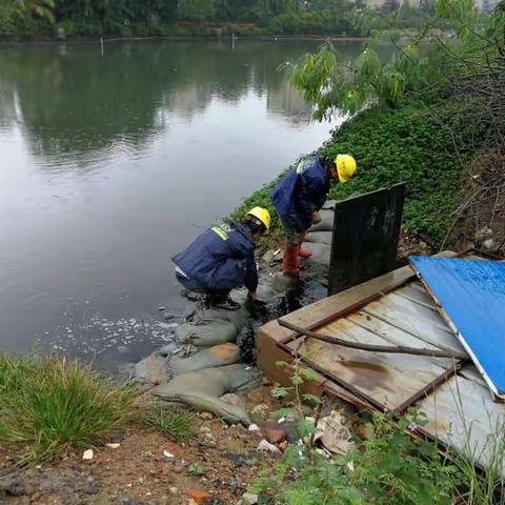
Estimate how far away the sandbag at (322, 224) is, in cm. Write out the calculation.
Opposite edges: (308, 229), (332, 229)
Actual span ≈ 28.3 cm
Apparent span = 332 - 308 = 24 px
Focal length ≈ 530 px
Depth = focal length * actual span / apparent span = 530 * 28.3 / 24 = 625.0 cm
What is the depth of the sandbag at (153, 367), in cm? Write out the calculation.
Opposite edges: (134, 369), (167, 369)
Actual span ≈ 25.4 cm
Apparent span = 167 - 134 = 33 px
Depth = focal length * actual span / apparent span = 530 * 25.4 / 33 = 407.9 cm
